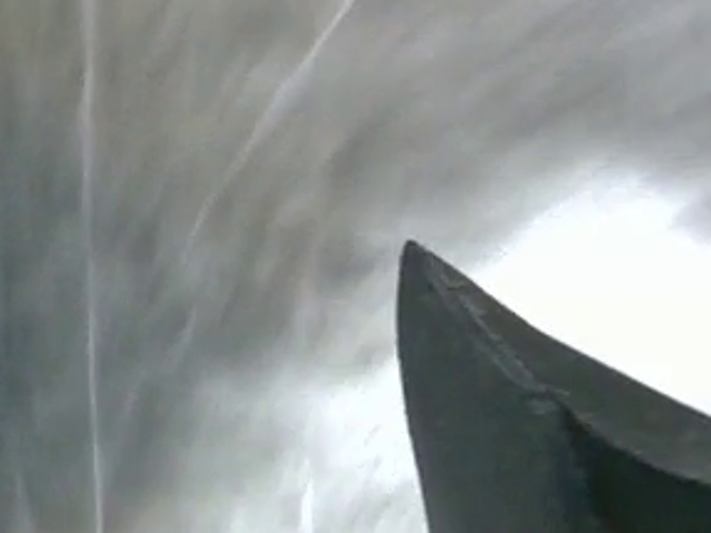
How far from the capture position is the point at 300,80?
0.216 metres

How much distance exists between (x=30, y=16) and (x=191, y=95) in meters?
0.061

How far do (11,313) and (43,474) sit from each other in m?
0.053

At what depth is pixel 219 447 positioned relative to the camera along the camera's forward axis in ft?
0.862

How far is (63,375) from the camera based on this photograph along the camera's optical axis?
290 mm

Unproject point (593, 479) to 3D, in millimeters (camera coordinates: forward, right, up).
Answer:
(75, 17, -15)

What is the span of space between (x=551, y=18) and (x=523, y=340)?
0.094 m

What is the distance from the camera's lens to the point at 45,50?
0.257 metres

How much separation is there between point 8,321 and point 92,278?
4.6 cm

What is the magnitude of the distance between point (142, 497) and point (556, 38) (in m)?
0.179

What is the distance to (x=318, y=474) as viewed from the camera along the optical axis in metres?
0.246

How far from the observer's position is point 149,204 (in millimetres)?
252

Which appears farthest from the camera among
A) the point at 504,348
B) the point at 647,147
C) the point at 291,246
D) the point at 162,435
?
the point at 162,435

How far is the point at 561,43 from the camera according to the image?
18.4 centimetres

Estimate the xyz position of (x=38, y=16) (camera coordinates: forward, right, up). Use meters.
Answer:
(0.255, -0.088, 0.069)

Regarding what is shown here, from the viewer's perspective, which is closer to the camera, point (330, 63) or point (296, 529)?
point (330, 63)

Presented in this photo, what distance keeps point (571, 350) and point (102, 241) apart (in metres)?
0.184

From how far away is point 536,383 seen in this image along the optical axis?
9.6 centimetres

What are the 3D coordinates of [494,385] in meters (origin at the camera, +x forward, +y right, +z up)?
(0.098, 0.013, -0.011)

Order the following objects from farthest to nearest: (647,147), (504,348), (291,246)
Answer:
(291,246) > (647,147) > (504,348)

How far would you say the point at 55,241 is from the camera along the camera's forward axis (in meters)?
0.276

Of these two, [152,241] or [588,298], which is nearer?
[588,298]
